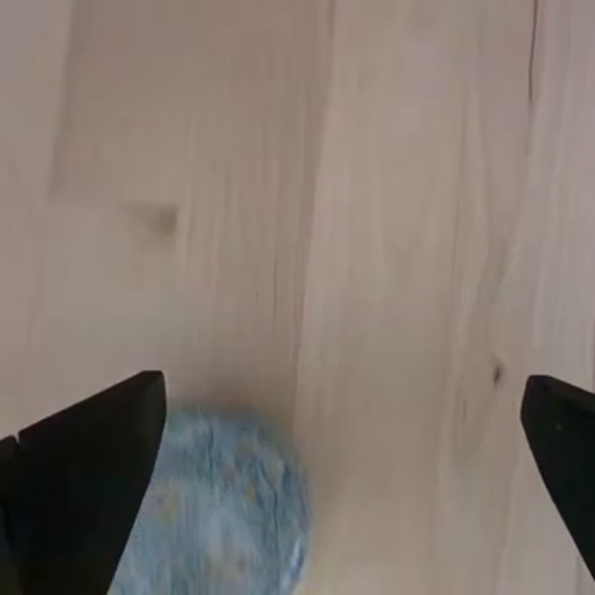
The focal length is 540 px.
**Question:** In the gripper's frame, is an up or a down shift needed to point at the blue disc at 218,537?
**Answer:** down

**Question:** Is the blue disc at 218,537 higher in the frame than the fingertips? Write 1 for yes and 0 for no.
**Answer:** 0

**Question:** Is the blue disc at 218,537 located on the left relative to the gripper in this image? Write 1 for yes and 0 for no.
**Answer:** 1

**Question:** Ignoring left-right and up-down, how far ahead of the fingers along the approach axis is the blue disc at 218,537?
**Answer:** 1.5 cm

